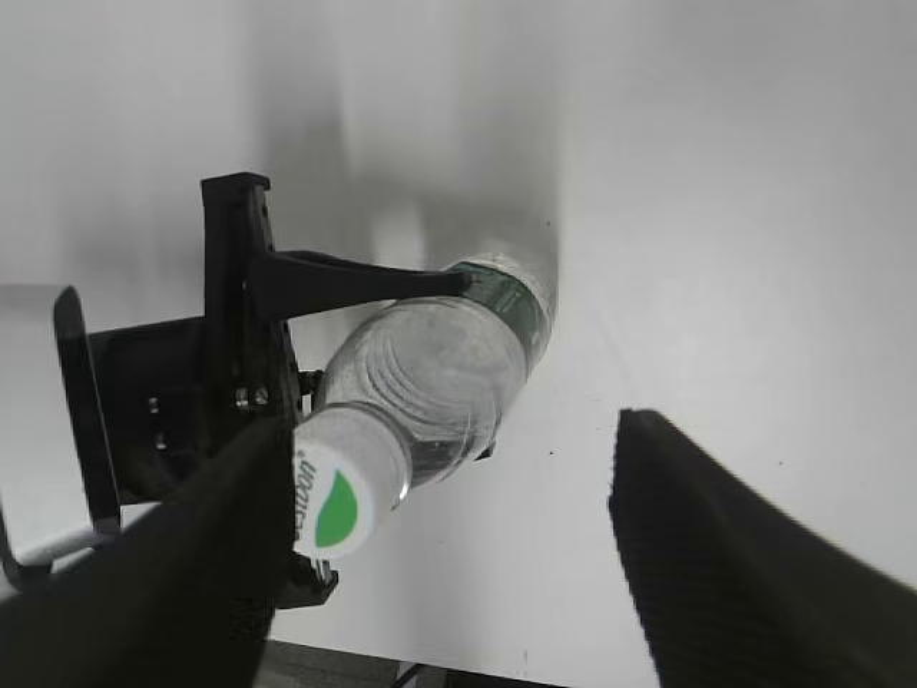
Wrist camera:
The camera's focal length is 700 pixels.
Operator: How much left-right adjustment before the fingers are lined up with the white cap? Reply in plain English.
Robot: Best guess: 23 mm to the left.
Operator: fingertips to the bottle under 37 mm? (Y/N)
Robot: N.
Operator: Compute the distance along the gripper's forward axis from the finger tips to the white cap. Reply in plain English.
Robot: 36 mm or so.
